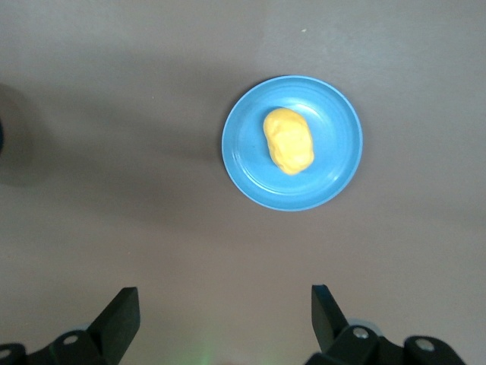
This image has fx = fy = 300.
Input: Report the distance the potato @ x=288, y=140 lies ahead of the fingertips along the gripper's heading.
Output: Approx. 0.23 metres.
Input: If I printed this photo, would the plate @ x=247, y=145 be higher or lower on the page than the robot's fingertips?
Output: Higher.
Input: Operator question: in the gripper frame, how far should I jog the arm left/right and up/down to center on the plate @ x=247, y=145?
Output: Right by 0.02 metres and up by 0.08 metres.
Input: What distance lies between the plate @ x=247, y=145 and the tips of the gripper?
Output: Approx. 0.30 metres.
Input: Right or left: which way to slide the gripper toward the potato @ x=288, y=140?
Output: Right.
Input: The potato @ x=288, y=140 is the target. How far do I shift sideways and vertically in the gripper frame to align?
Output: Right by 0.07 metres and up by 0.09 metres.
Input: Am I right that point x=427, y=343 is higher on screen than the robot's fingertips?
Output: No.
